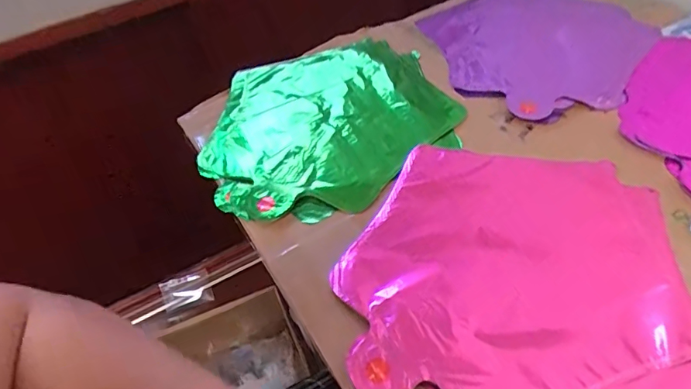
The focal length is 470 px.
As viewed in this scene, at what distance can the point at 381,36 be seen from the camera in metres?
0.584

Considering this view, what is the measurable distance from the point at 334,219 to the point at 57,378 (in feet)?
0.717

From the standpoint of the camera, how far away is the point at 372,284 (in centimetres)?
34.6

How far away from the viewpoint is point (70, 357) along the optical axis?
0.854ft

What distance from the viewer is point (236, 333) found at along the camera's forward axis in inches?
35.81

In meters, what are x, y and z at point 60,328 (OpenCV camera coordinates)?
(-0.159, 0.075, 0.265)

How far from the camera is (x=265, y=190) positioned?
16.65 inches

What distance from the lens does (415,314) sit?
0.325 metres

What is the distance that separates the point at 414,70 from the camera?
54.1cm

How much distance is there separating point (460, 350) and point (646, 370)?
11.1 centimetres

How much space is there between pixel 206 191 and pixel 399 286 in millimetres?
205

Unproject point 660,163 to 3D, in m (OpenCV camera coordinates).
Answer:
(0.270, -0.026, 0.407)

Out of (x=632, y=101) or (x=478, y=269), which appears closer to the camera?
(x=478, y=269)

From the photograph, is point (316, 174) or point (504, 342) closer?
point (504, 342)

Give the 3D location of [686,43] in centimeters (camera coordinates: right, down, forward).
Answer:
(37.9, -16.8, 52.8)

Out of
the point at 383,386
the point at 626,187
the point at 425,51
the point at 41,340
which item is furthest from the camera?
the point at 425,51

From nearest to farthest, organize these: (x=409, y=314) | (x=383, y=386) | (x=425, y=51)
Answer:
(x=383, y=386) < (x=409, y=314) < (x=425, y=51)

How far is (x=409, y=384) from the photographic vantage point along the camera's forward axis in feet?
0.969

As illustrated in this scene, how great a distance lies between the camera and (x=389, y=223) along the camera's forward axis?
0.388 m

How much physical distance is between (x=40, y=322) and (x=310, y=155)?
0.256m

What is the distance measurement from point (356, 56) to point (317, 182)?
0.666 ft

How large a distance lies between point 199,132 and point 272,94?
92 mm

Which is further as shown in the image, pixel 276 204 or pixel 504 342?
pixel 276 204
